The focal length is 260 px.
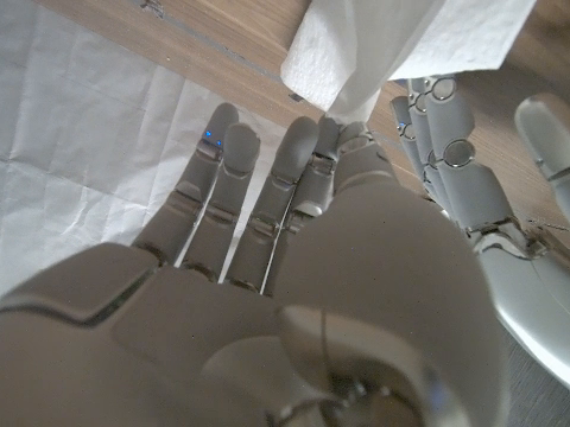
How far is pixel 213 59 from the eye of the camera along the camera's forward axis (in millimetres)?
330

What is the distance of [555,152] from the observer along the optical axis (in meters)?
0.111

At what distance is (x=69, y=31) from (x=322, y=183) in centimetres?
57.3

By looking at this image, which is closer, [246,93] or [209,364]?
[209,364]

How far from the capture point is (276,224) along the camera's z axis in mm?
119

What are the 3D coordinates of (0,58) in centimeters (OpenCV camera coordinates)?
(-48.5, -24.4, 40.6)

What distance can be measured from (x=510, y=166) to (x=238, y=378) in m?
0.337

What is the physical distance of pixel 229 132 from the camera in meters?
0.117

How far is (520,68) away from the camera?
0.149 metres

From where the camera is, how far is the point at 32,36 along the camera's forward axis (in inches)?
16.31

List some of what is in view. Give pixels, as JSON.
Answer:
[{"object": "towel", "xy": [394, 42]}]

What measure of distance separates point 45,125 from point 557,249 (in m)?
0.663

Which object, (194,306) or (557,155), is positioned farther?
(557,155)

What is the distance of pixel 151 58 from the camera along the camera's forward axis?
0.455 metres

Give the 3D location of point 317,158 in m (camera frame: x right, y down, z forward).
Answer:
(0.014, -0.024, 0.126)

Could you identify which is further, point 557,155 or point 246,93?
point 246,93

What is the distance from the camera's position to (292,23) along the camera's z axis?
186mm

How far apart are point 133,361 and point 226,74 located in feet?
1.263
